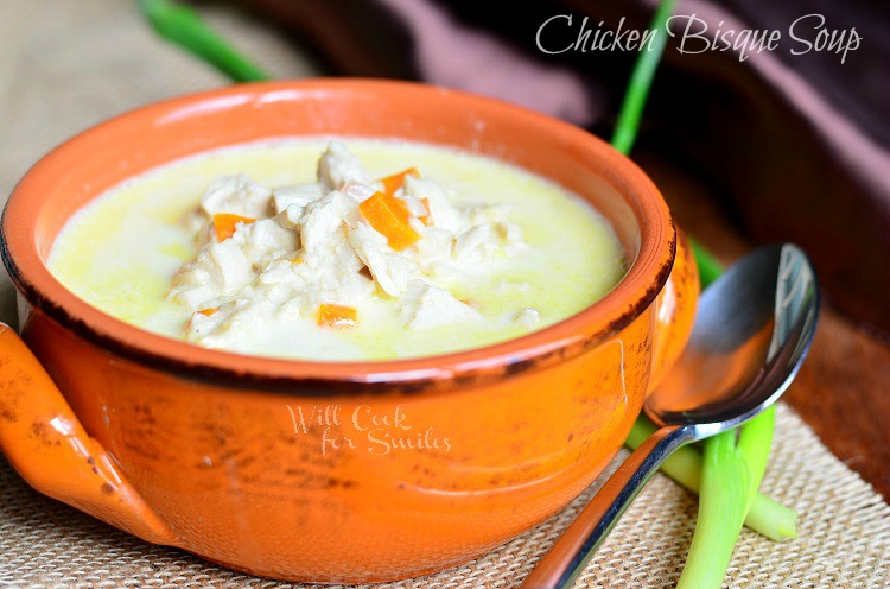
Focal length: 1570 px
What's the range from the camera to the bowl handle located at (674, 310)? Answer in millimeters. Leave out the unit.
=> 344
What's the range from the camera to the green onion located at (691, 479)? Answer in millimeters. Leave out the unit.
=> 348
What's the range from the camera to the point at (849, 232)? Answer in millimeters. Leave out the unit.
=> 441
What's the range from the camera to the chicken bisque soup? Answer in millimeters. Leave out the unit.
=> 317
